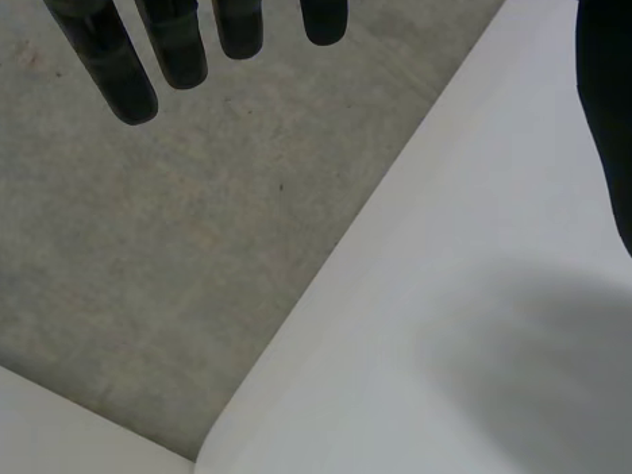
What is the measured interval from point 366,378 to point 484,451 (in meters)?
0.15

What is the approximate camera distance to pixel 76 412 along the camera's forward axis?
63.3cm

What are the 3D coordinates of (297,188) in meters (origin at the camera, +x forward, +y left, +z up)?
(0.663, 0.022, 0.061)

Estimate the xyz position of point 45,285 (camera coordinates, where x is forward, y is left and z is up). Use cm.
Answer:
(63.4, 31.7, -5.7)

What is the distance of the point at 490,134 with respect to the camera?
462 millimetres

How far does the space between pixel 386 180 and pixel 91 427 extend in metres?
0.46

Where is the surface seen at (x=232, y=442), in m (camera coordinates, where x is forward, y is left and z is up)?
(0.582, 0.090, -0.225)

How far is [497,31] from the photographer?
614mm

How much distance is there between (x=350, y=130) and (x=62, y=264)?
0.38m

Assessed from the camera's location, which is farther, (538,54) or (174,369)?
(174,369)

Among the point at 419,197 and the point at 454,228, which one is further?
the point at 419,197

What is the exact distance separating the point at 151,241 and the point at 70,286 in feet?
0.36

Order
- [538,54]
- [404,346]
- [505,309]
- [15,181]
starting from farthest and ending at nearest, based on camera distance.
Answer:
[15,181] → [538,54] → [404,346] → [505,309]

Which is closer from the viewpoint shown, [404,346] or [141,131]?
[404,346]

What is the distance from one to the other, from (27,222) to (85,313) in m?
0.12

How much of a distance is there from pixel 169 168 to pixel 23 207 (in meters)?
0.17

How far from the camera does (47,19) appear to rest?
587mm

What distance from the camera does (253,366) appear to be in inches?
27.10

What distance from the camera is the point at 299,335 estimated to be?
0.60m

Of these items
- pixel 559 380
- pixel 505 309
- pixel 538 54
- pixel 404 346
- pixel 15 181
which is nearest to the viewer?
pixel 559 380

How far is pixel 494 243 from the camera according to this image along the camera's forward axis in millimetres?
352

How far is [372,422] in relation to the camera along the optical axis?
1.144ft

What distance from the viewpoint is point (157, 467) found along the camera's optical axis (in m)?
0.62
